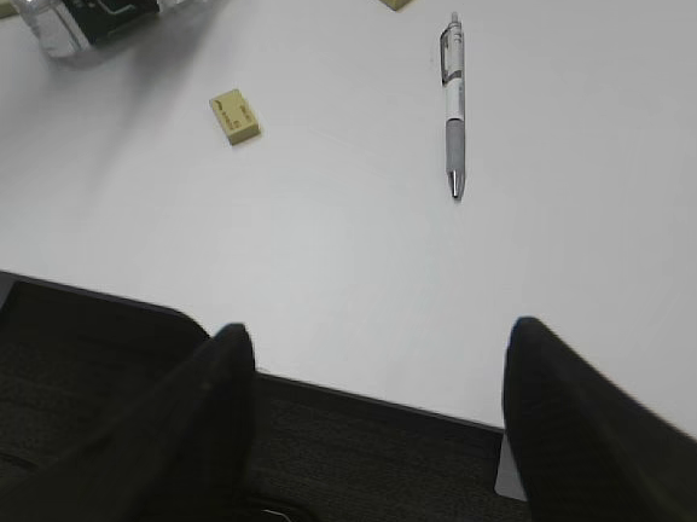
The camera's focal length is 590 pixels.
(1) Question for the scene: gripper goes 0.1 meters ahead in its facing direction — is the eraser at (237, 120) still beyond it? (Y/N)
Solution: Y
(2) Question for the scene: gripper goes 0.1 meters ahead in its facing direction — is the pen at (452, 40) still beyond it? (Y/N)
Solution: Y
(3) Give me the in-plane correction for aiming the gripper at the pen. Answer in m.
Solution: You'd go 0.054 meters to the right and 0.030 meters up.
(4) Quick one: lateral offset from the jaws to the eraser at (237, 120) in m?
Solution: Roughly 0.089 meters to the left for the eraser at (237, 120).
